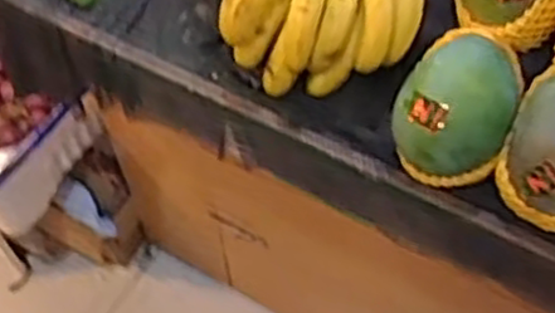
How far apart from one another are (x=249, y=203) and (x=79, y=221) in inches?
14.79

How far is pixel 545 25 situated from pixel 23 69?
25.81 inches

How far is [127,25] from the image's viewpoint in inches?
37.61

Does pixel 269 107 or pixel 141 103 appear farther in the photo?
pixel 141 103

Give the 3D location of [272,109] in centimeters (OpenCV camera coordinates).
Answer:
(-0.5, -4.7, 88.5)

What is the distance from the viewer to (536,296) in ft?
2.80

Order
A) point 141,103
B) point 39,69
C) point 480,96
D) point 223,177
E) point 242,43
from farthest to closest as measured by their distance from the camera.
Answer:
point 223,177 → point 39,69 → point 141,103 → point 242,43 → point 480,96

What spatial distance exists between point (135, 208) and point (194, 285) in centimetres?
22.0

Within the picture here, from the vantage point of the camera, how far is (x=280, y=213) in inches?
49.42

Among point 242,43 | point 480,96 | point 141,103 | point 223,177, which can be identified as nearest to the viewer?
point 480,96

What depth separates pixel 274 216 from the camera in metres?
1.27

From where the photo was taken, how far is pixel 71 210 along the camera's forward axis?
147.6cm

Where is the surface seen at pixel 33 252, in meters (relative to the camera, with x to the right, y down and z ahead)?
(-0.453, 0.178, 1.629)

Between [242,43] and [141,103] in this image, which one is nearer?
[242,43]

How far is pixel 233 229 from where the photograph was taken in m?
1.38

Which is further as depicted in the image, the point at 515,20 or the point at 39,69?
the point at 39,69

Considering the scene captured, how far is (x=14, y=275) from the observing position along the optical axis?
165.5 centimetres

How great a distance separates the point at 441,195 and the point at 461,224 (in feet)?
0.12

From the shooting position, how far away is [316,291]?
1.37 metres

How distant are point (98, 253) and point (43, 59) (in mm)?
621

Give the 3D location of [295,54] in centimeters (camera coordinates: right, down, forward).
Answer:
(1.7, -9.7, 83.8)

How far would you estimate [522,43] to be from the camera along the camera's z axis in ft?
2.64

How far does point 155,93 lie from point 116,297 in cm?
77.6
